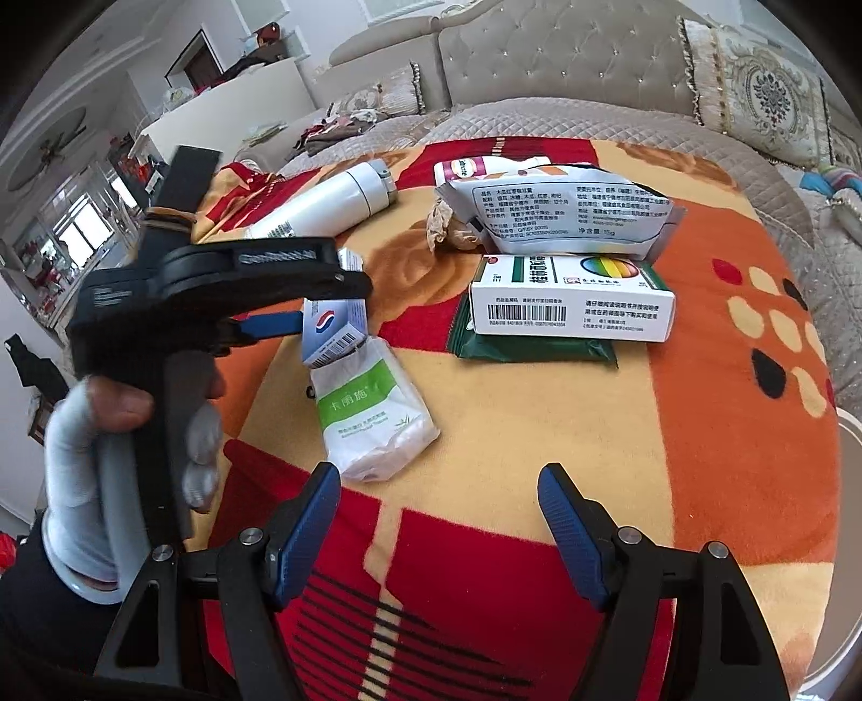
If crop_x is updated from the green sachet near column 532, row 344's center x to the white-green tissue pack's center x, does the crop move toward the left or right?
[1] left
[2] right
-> [1]
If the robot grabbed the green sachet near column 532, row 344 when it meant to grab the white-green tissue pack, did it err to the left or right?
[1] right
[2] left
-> [1]
